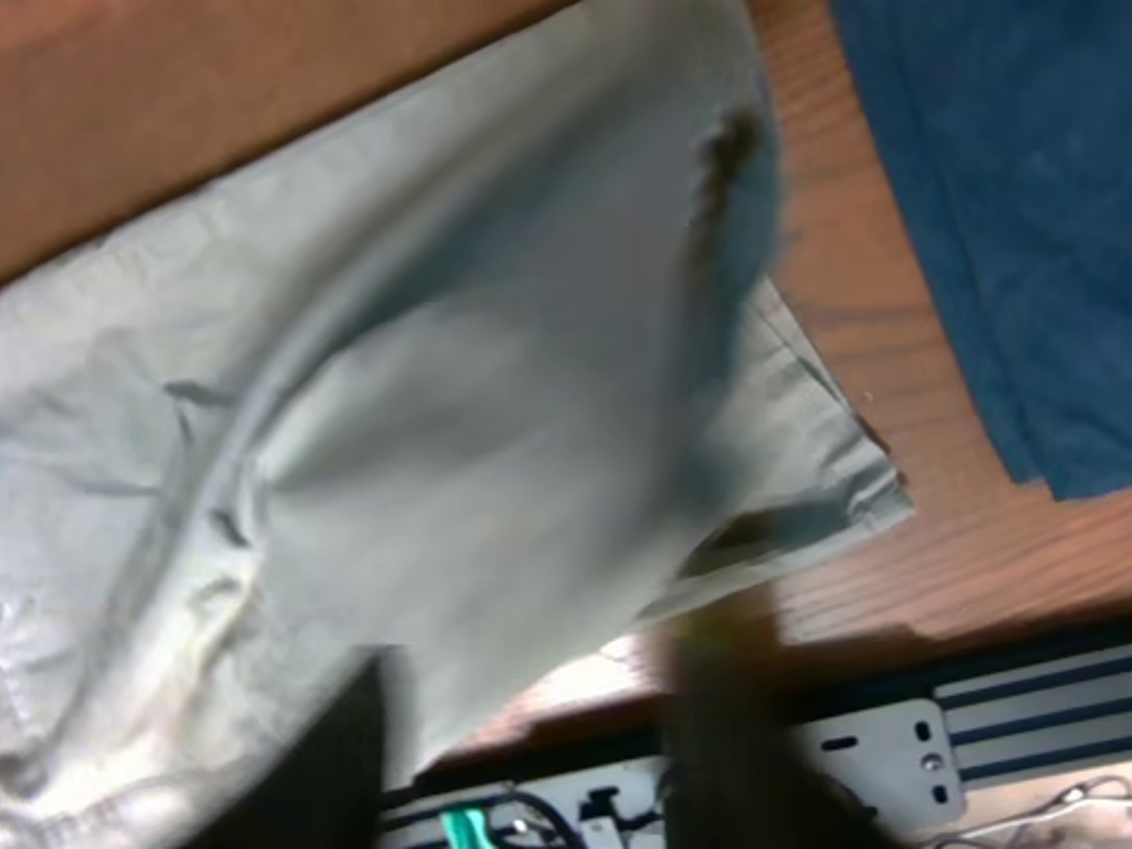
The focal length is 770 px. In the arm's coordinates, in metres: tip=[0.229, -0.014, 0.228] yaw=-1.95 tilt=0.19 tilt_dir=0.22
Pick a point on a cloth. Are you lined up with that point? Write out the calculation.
Cloth: at (378, 411)
Spot straight below the gripper: (595, 350)
Error right in the image ≈ -0.095 m
Error up in the image ≈ -0.028 m
Image right, in the arm's axes = (cos(yaw), sin(yaw)) = (cos(-1.95), sin(-1.95)) = (-0.370, -0.929)
Image up, in the arm's axes = (-sin(yaw), cos(yaw)) = (0.929, -0.370)
Move = error right × image right + error up × image up = -0.095 × (-0.370, -0.929) + (-0.028) × (0.929, -0.370) = (0.009, 0.099) m
Target = tip + move = (0.229, -0.014) + (0.009, 0.099) = (0.238, 0.085) m
Distance to move = √(0.009² + 0.099²) = 0.099 m
Lined up (within 0.02 m)? 0.099 ≥ 0.02, so no
